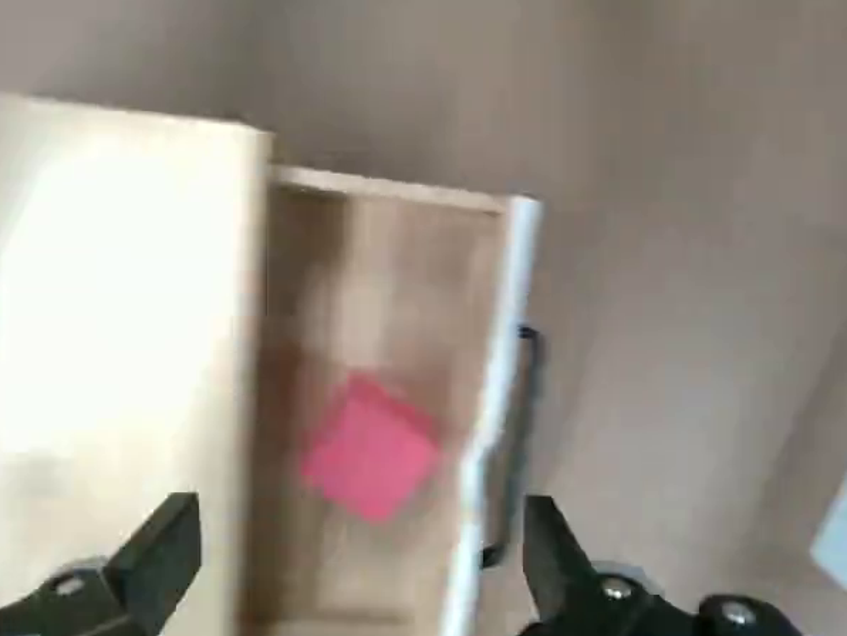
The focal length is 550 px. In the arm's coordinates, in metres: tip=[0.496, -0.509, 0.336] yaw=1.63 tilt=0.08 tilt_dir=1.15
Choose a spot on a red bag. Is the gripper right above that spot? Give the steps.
Red bag: pixel (371, 446)
Going straight down, the gripper lands at: (364, 329)
Offset right in the image ≈ 0.003 m
Offset up in the image ≈ -0.050 m
Image right, in the arm's axes = (cos(yaw), sin(yaw)) = (cos(1.63), sin(1.63)) = (-0.059, 0.998)
Image up, in the arm's axes = (-sin(yaw), cos(yaw)) = (-0.998, -0.059)
Move = offset right · image right + offset up · image up = 0.003 · (-0.059, 0.998) + (-0.050) · (-0.998, -0.059) = (0.050, 0.006) m
New position = tip + move = (0.496, -0.509) + (0.050, 0.006) = (0.546, -0.503) m
Length of the move = √(0.050² + 0.006²) = 0.050 m
Lined up (within 0.02 m)? 0.050 ≥ 0.02, so no
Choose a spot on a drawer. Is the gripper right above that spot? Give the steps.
Drawer: pixel (377, 601)
Going straight down, the gripper lands at: (364, 329)
Offset right in the image ≈ 0.006 m
Offset up in the image ≈ -0.239 m
Image right, in the arm's axes = (cos(yaw), sin(yaw)) = (cos(1.63), sin(1.63)) = (-0.059, 0.998)
Image up, in the arm's axes = (-sin(yaw), cos(yaw)) = (-0.998, -0.059)
Move = offset right · image right + offset up · image up = 0.006 · (-0.059, 0.998) + (-0.239) · (-0.998, -0.059) = (0.238, 0.020) m
New position = tip + move = (0.496, -0.509) + (0.238, 0.020) = (0.734, -0.489) m
Length of the move = √(0.238² + 0.020²) = 0.239 m
Lined up (within 0.02 m)? 0.239 ≥ 0.02, so no
